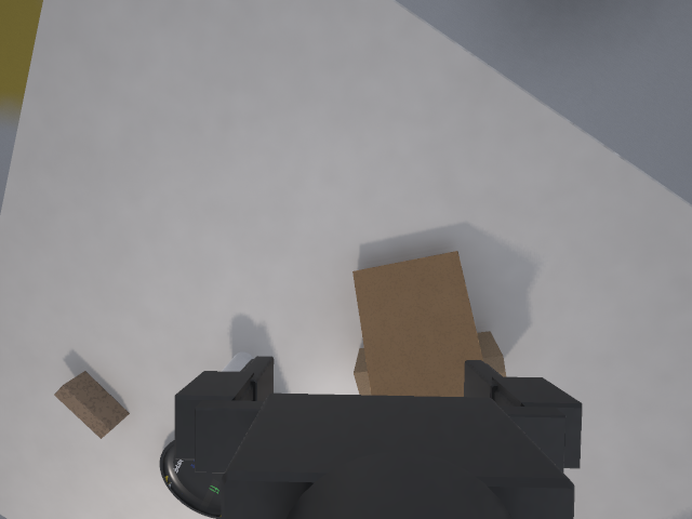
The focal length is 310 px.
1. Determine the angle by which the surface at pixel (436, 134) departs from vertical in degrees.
about 90°
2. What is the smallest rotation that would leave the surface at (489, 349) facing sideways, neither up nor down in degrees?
about 0°
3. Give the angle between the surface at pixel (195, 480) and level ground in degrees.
about 0°
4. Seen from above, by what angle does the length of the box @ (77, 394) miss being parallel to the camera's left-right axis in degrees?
about 48°
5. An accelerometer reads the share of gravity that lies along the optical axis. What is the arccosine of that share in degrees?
about 19°
